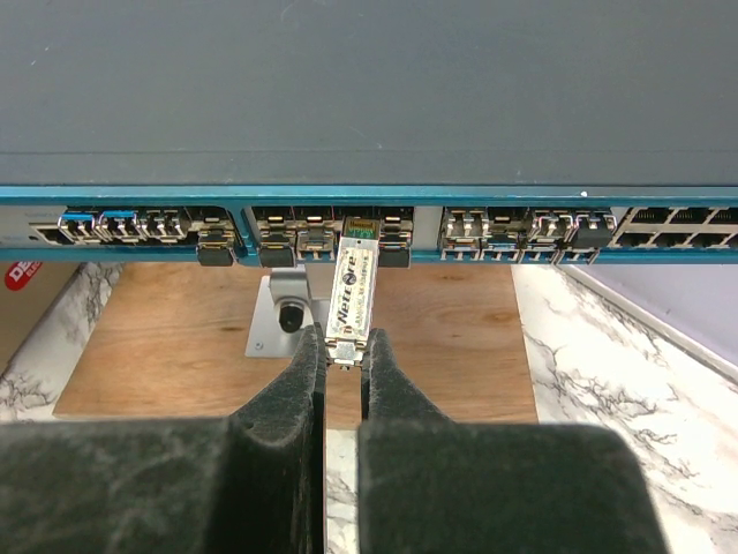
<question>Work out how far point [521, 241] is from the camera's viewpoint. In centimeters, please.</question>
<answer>About 16.0 centimeters</answer>
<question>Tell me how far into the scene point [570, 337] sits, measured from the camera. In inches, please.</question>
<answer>About 17.8 inches</answer>
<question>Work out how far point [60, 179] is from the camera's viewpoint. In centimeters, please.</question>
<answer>About 15.5 centimeters</answer>
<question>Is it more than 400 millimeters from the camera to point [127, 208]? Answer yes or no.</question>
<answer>No</answer>
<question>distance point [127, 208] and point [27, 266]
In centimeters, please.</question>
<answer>About 39.7 centimeters</answer>
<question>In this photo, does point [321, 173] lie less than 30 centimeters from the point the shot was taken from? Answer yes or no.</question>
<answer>Yes</answer>
